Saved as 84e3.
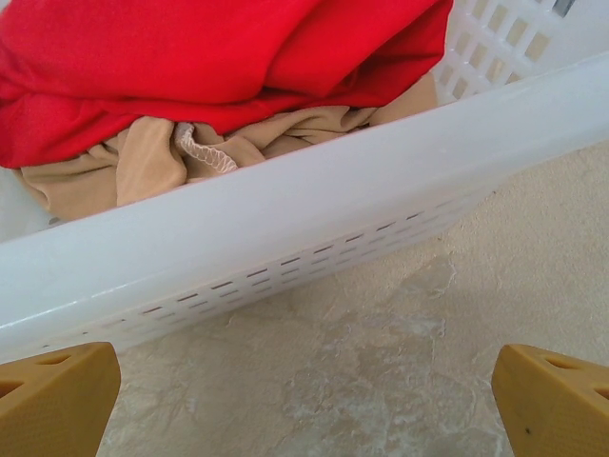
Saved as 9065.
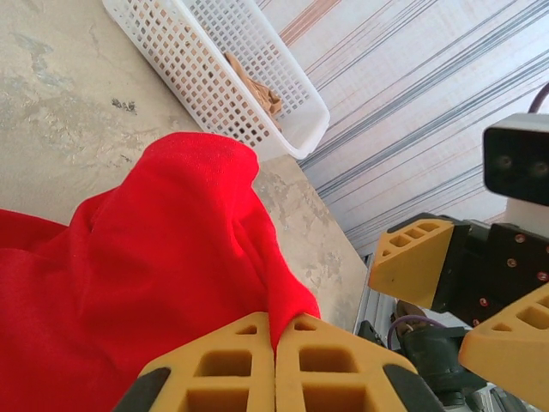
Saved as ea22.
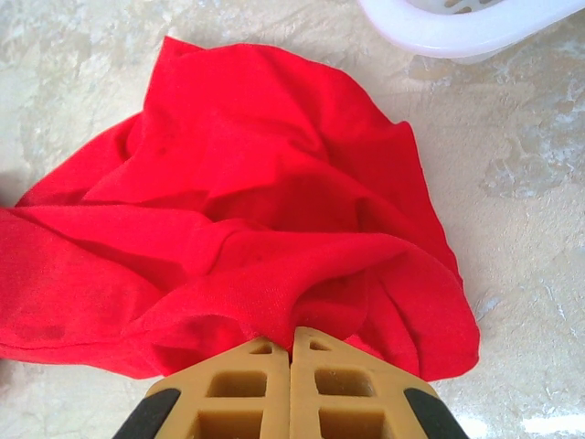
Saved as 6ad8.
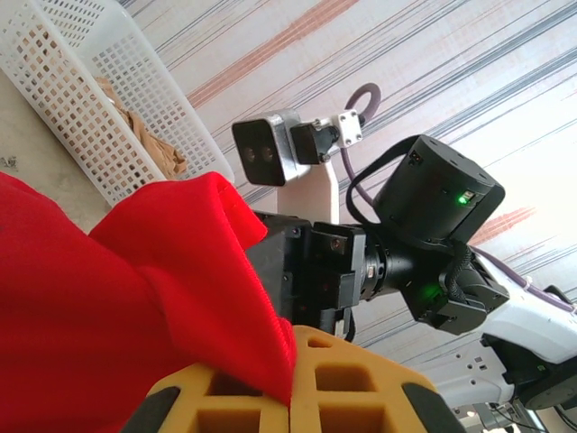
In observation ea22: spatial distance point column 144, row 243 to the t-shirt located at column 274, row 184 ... 10.3 cm
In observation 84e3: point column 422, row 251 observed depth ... 16.7 cm
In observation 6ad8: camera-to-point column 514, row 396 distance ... 42.1 cm
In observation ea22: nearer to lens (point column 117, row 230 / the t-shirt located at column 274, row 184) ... The t-shirt located at column 274, row 184
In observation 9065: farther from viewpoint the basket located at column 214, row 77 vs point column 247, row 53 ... Point column 247, row 53
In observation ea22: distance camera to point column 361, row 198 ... 19.2 cm
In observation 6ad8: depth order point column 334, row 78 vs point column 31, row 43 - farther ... Point column 334, row 78
